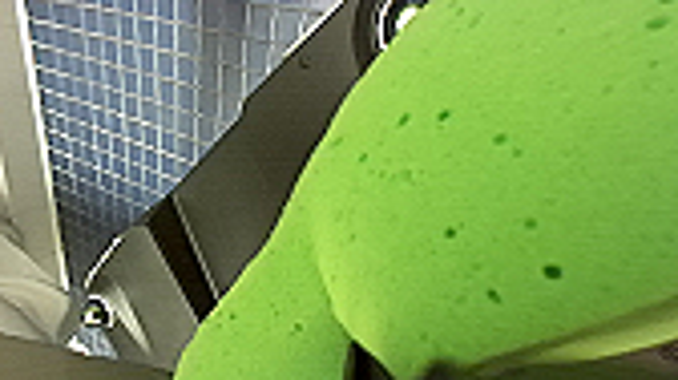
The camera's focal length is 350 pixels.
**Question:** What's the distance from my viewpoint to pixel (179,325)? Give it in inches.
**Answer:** About 16.7 inches from the camera.

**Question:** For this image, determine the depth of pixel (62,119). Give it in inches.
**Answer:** That's 34.4 inches.

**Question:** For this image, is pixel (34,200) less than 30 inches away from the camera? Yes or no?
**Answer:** No.

